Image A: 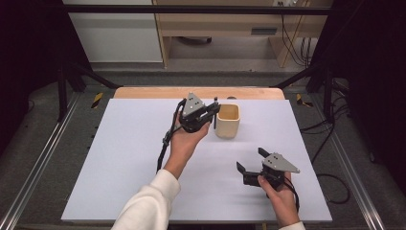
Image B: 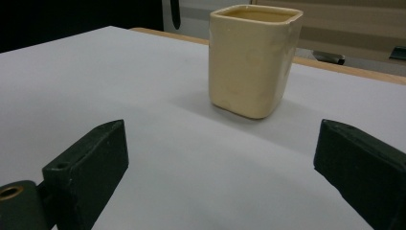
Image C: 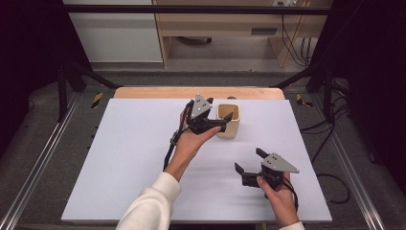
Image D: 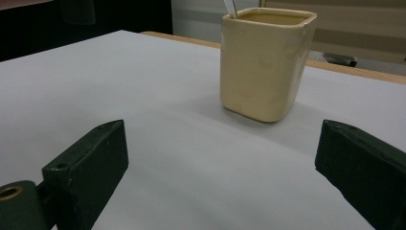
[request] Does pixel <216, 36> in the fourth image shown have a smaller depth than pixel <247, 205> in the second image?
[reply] nope
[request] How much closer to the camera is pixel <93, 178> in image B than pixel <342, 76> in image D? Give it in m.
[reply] 0.27
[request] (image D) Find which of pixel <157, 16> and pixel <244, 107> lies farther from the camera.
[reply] pixel <157, 16>
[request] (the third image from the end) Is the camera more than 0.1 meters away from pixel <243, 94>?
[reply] yep
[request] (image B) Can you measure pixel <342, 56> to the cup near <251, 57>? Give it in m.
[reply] 2.12
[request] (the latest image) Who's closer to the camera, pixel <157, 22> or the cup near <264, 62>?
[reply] cup near <264, 62>
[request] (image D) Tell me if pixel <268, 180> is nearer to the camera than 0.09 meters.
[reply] nope
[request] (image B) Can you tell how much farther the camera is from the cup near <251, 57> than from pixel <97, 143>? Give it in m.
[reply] 0.13
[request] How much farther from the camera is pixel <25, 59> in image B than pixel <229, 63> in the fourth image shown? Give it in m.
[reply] 0.18
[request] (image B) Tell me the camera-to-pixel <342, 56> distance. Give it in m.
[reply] 1.87
